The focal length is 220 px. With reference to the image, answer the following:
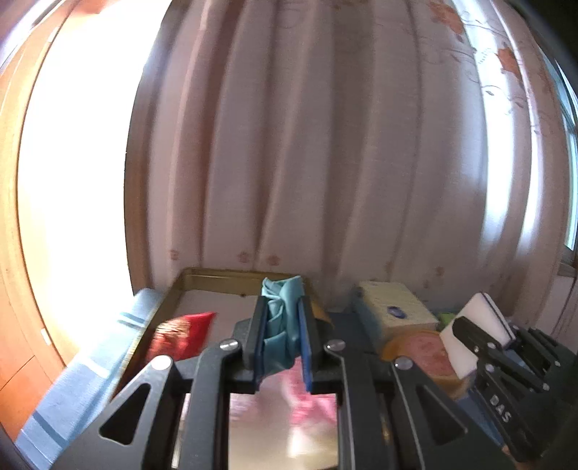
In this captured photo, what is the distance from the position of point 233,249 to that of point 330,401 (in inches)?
9.60

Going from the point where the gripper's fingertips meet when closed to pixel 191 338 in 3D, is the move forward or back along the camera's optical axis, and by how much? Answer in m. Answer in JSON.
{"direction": "forward", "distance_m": 0.044}

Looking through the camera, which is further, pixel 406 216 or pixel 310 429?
pixel 406 216

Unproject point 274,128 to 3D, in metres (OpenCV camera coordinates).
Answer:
(-0.012, -0.156, 0.260)

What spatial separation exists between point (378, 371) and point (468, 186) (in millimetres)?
365

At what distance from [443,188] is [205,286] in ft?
1.355

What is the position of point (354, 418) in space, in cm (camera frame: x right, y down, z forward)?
(1.9, 4.6, 4.4)

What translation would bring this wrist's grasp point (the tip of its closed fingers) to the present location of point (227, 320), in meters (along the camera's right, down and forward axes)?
(-0.072, 0.060, 0.138)

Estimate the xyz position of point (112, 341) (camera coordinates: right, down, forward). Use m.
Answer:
(-0.203, 0.112, 0.186)

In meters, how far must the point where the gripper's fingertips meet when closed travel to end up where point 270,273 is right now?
0.206

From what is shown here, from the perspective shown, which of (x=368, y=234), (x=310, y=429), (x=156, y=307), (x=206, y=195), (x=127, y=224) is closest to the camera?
(x=310, y=429)

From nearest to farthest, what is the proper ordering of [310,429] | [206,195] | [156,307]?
[310,429], [156,307], [206,195]

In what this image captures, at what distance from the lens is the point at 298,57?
19.8cm

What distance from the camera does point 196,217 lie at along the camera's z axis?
0.286 meters

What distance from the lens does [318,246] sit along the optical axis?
0.317 m

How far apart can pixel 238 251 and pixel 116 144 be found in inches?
12.71

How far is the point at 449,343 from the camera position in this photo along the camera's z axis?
177 mm

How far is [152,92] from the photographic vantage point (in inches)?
10.36

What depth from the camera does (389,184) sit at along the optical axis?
0.907ft

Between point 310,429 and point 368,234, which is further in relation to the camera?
point 368,234

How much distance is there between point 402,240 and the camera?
318 millimetres

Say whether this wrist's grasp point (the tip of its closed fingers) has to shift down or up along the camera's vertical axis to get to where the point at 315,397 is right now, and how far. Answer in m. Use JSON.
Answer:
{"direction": "down", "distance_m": 0.070}

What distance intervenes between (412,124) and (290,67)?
0.187 meters

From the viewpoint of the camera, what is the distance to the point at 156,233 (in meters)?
0.341

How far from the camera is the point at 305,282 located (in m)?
0.329

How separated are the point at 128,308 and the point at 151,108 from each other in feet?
1.071
